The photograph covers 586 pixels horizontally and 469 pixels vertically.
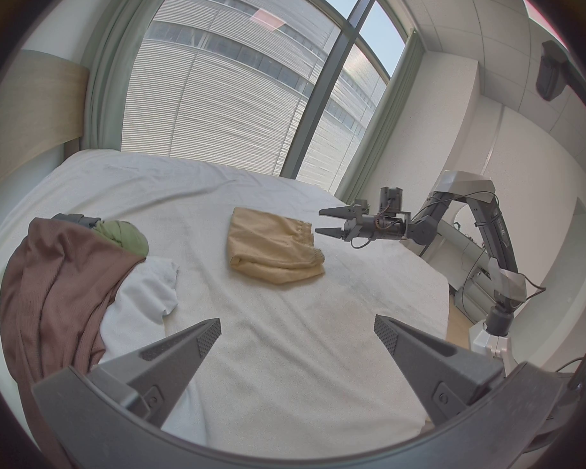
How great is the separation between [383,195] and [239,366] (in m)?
0.44

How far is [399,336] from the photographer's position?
5.9 cm

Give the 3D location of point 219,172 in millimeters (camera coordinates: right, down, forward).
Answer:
(-409, -351, 850)

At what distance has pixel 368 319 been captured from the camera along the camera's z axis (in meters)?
0.34

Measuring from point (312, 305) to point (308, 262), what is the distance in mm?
105

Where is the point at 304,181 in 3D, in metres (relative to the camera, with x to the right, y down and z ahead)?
(0.118, -0.548, 1.657)

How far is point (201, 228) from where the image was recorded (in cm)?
38.6

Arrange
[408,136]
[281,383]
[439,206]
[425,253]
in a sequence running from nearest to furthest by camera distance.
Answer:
[281,383], [439,206], [408,136], [425,253]

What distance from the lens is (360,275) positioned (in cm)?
48.5

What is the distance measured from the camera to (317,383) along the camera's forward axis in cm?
18.8

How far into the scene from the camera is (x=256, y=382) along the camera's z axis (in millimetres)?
167

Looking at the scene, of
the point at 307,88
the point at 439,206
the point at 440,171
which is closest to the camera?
the point at 439,206

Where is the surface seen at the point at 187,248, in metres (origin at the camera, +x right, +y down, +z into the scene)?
(-0.224, 0.029, 0.316)

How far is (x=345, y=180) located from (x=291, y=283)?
68.17 inches

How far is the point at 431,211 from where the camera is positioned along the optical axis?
12.02 inches

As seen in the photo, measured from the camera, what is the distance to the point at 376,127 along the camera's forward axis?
60.20 inches

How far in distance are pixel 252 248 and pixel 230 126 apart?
111.7 cm

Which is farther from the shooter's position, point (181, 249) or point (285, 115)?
point (285, 115)

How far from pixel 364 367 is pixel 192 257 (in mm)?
390

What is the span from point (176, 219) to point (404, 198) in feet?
6.99

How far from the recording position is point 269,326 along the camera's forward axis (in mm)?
250

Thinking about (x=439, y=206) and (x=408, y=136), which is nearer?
(x=439, y=206)

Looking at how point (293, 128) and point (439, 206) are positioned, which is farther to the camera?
point (293, 128)
